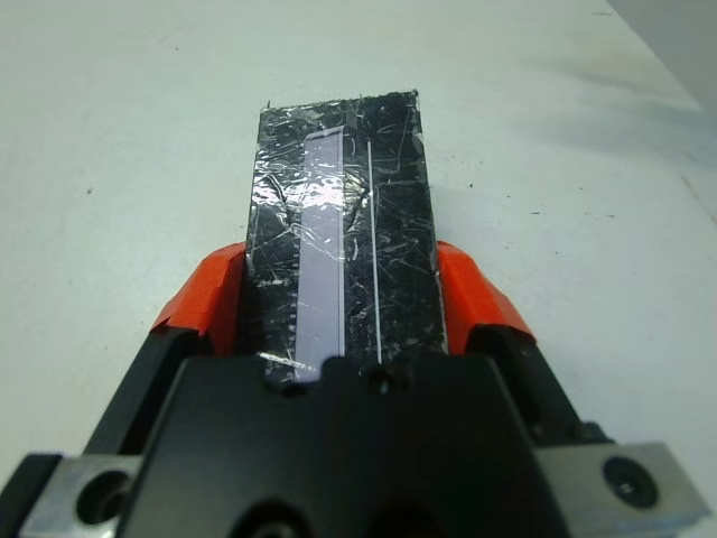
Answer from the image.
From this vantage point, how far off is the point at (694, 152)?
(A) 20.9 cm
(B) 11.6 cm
(A)
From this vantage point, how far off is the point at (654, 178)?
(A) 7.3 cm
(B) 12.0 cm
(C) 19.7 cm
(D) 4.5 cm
(C)
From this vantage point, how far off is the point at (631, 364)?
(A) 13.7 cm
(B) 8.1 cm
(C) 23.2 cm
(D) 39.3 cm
(A)
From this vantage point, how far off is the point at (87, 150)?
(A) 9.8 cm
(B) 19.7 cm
(B)
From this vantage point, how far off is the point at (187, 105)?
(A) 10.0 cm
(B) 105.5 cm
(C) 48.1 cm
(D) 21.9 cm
(D)
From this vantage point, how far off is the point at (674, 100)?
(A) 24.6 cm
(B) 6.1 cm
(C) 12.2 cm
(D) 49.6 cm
(A)
